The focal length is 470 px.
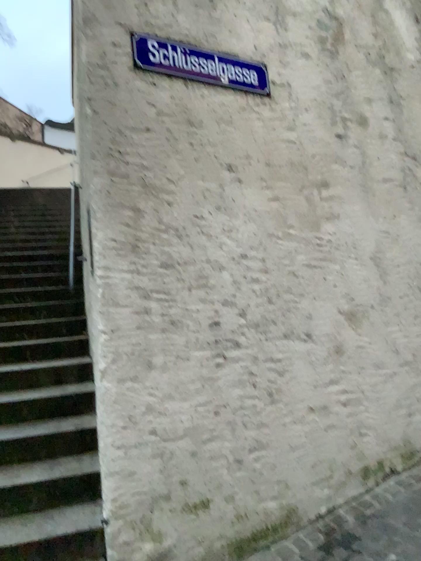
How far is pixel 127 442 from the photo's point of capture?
209 centimetres

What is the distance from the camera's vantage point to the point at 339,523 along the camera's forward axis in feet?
8.21

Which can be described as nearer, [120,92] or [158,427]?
[158,427]

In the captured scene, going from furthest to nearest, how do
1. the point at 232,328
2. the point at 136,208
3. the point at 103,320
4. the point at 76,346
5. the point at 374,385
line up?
the point at 76,346 → the point at 374,385 → the point at 232,328 → the point at 136,208 → the point at 103,320

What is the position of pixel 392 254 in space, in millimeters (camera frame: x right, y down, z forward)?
(1267, -140, 3230)

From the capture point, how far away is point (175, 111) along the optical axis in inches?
101

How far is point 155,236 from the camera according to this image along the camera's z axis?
236 centimetres

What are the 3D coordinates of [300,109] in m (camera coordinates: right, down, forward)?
(0.59, -1.08, 3.05)

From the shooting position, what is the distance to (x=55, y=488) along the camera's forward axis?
261cm

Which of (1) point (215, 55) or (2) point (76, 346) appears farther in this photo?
(2) point (76, 346)

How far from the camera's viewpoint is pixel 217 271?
2.50 m

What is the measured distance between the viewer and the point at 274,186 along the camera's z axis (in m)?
2.81

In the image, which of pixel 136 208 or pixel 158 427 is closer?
pixel 158 427

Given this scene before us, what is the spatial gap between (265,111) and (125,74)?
36.3 inches

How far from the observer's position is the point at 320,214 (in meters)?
2.96

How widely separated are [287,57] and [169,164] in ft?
4.20

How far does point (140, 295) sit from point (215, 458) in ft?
2.87

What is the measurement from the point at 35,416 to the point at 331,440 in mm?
1903

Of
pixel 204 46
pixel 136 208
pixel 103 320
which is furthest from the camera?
pixel 204 46

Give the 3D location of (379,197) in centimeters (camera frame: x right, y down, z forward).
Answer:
(120, -54, 329)

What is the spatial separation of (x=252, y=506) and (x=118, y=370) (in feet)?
3.23

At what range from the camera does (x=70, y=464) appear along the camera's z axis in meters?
2.77

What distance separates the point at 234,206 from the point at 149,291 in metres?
0.73
